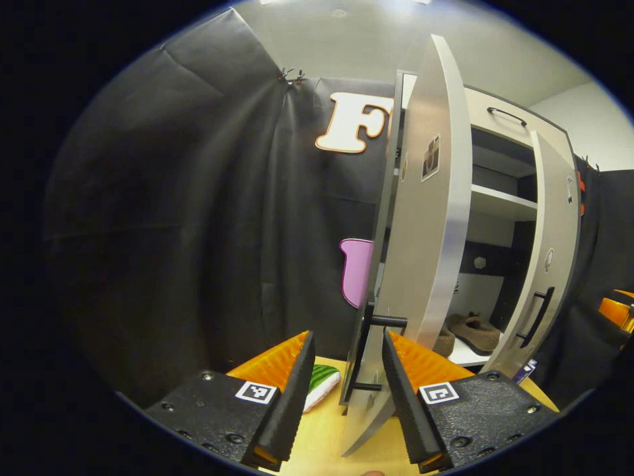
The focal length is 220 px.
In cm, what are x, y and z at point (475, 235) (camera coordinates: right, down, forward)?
(47.9, -1.0, 51.5)

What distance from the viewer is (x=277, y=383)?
71 millimetres

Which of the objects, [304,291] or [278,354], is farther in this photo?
[304,291]

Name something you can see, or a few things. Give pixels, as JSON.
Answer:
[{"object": "cabinet", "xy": [503, 198]}]

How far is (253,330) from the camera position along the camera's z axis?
72.5cm

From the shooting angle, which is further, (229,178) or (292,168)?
(292,168)

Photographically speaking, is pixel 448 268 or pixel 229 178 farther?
pixel 229 178

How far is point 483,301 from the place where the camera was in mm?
516

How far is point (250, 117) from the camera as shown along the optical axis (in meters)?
0.543

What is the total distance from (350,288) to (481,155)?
63.0 centimetres

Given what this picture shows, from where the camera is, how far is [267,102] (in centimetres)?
59.9

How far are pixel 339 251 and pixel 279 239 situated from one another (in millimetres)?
219

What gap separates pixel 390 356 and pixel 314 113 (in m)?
0.873

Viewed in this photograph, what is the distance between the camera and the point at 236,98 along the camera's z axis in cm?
43.6

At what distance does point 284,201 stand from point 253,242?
0.644 feet

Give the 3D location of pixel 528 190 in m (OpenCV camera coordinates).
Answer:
(0.612, -0.171, 0.373)

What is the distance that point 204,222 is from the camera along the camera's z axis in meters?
0.471

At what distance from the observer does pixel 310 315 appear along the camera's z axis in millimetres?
786
